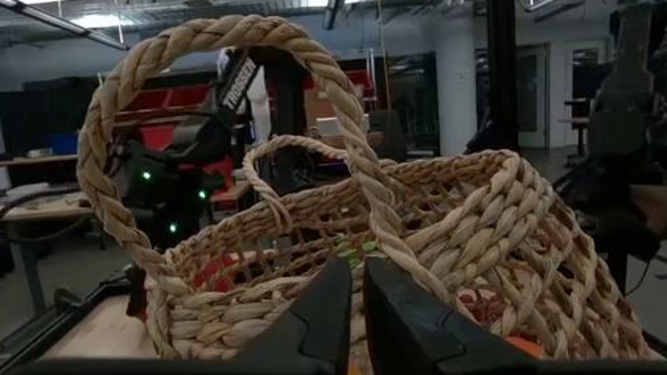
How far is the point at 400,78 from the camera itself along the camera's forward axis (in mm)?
5052

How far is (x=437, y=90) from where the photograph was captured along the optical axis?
199.28 inches

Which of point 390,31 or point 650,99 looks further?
point 390,31

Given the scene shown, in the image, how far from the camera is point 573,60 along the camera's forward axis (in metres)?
5.066

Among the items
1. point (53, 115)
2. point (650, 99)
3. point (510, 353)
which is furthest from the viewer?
point (53, 115)

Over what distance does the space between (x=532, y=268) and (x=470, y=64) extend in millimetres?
5306

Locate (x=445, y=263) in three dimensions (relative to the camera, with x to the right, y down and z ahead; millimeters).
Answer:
(36, 25, 137)

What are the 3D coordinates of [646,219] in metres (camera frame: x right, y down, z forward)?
(0.385, 0.040, 0.529)

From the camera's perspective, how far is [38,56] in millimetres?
4807

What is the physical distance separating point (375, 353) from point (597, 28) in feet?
20.034

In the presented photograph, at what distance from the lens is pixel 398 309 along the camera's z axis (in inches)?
2.98

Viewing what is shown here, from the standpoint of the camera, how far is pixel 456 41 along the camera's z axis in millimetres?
5035

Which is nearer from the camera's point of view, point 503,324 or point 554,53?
point 503,324

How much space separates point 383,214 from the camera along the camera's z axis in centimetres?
13.6

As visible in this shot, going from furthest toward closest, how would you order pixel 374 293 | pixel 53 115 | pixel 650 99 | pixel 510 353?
1. pixel 53 115
2. pixel 650 99
3. pixel 374 293
4. pixel 510 353

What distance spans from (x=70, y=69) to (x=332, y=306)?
579.6cm

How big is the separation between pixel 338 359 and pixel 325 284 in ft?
0.083

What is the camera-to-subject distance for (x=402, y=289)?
0.083m

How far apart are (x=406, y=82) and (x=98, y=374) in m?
5.251

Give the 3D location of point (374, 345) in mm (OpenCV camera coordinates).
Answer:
(9, 35, 92)

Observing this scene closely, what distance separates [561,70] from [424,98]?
163.4cm

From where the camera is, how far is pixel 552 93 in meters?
5.106

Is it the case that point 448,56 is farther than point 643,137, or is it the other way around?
point 448,56
